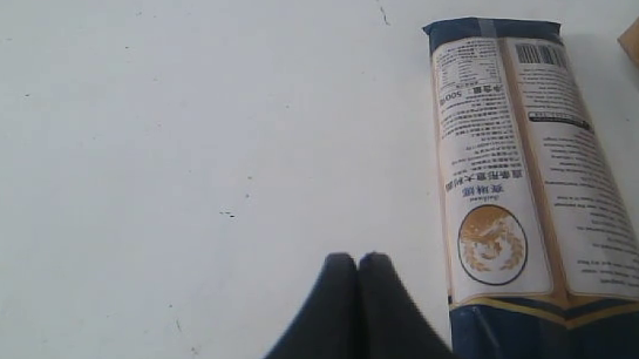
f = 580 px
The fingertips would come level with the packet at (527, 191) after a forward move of 16 centimetres.
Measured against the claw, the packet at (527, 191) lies right.
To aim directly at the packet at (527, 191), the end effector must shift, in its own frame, down.
